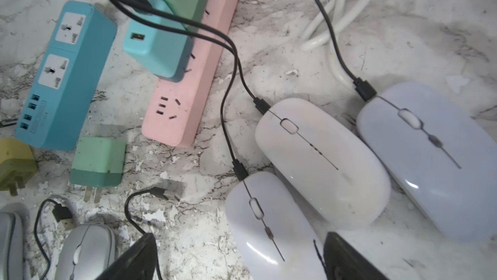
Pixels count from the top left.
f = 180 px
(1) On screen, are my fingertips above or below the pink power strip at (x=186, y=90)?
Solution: Below
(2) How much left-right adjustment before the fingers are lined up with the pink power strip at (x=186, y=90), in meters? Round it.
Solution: Left by 0.04 meters
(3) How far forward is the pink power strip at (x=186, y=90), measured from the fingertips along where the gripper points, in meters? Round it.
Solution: 0.10 meters
